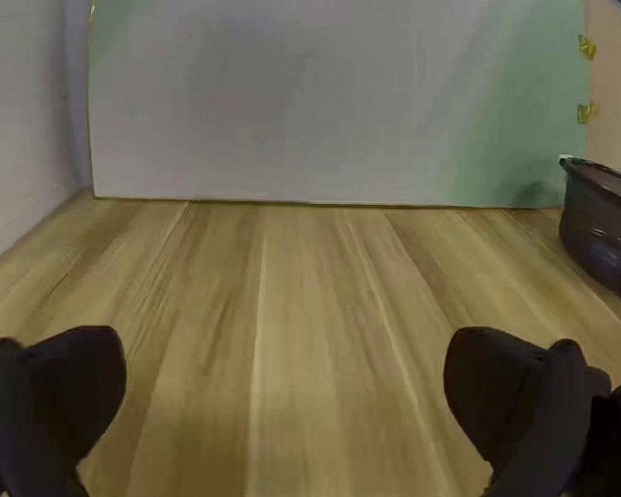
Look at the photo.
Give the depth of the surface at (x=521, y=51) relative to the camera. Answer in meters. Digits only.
0.428

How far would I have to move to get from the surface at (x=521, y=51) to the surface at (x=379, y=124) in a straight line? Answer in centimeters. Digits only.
38.5

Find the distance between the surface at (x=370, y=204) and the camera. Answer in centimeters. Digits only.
52.7

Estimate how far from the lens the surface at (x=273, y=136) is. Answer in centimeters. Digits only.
46.1

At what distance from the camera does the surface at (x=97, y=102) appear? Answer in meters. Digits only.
0.380

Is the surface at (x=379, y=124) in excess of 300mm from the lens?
yes

